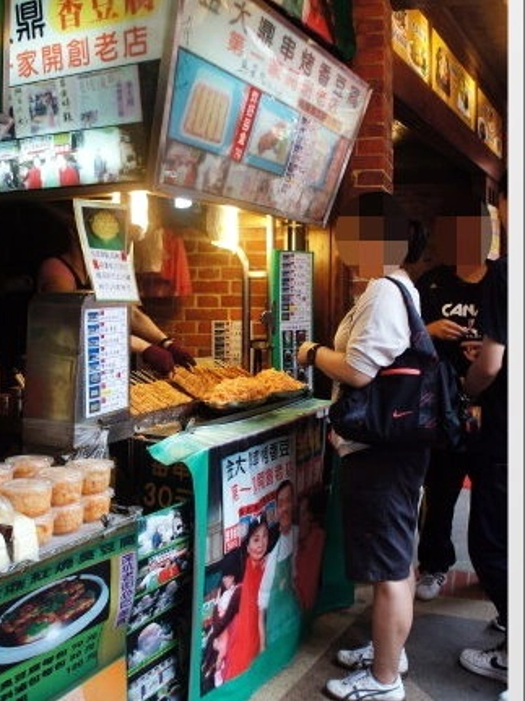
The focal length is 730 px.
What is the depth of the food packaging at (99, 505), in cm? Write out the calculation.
Endpoints: (110, 488), (84, 522)
Physical span ≈ 11.1 cm
Span in pixels = √((110 - 84)² + (522 - 488)²) = 43 px
Depth = focal length · physical span / span in pixels = 730 · 11.1 / 43 = 188.4 cm
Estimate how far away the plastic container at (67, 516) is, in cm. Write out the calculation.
Endpoints: (69, 504), (68, 534)
Physical span ≈ 8.0 cm
Span in pixels = √((69 - 68)² + (534 - 504)²) = 30 px
Depth = focal length · physical span / span in pixels = 730 · 8.0 / 30 = 194.7 cm
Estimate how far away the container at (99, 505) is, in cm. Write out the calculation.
Endpoints: (111, 488), (84, 522)
Physical span ≈ 11.1 cm
Span in pixels = √((111 - 84)² + (522 - 488)²) = 43 px
Depth = focal length · physical span / span in pixels = 730 · 11.1 / 43 = 188.4 cm
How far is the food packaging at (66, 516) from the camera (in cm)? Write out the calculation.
Endpoints: (69, 504), (68, 534)
Physical span ≈ 8.0 cm
Span in pixels = √((69 - 68)² + (534 - 504)²) = 30 px
Depth = focal length · physical span / span in pixels = 730 · 8.0 / 30 = 194.7 cm
